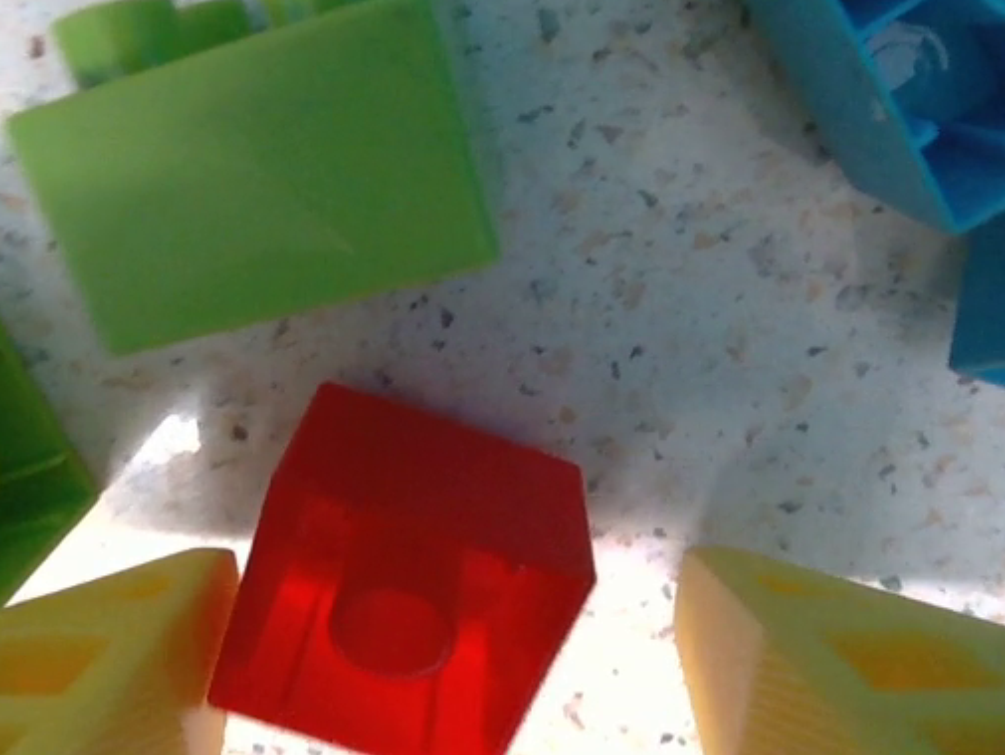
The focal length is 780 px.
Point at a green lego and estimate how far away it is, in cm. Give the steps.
Pixel: (233, 178)
Edge pixels: (32, 188), (458, 85)
Span in pixels = √((458 - 32)² + (188 - 85)²) = 438 px
True span ≈ 3.1 cm
Distance from the camera = focal length · true span / span in pixels = 780 · 3.1 / 438 = 5.5 cm
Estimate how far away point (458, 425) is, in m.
0.092
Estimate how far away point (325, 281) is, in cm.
5.6
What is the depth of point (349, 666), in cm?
8.0
